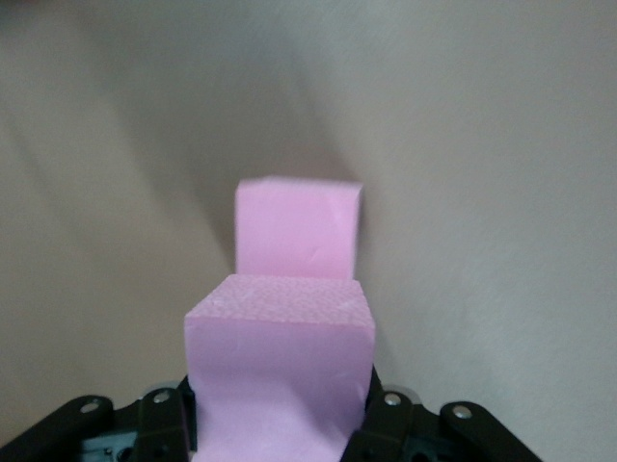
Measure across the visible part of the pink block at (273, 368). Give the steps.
Actual size ≈ 5.6 cm
Edges: (188, 368), (371, 368)
Size in the image = 371 - 188 = 183 px
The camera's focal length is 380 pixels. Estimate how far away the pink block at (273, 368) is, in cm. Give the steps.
Distance from the camera = focal length * actual size / size in the image = 380 * 5.6 / 183 = 11.6 cm
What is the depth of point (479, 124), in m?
0.214
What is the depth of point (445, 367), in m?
0.248
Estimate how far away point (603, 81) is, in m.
0.201
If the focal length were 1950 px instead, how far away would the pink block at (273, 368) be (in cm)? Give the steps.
Distance from the camera = focal length * actual size / size in the image = 1950 * 5.6 / 183 = 59.7 cm
